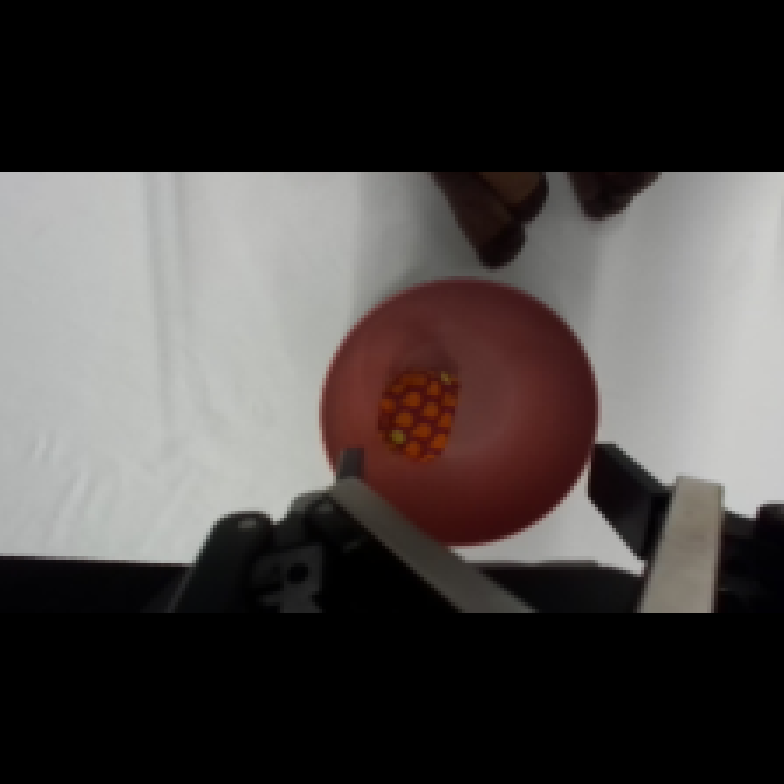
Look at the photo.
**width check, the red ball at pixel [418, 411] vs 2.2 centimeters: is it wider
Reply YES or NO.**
YES.

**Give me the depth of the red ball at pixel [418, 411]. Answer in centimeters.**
29.8

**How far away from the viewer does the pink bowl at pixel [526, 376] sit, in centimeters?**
30.2

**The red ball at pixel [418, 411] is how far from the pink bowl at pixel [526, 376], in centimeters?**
8.2

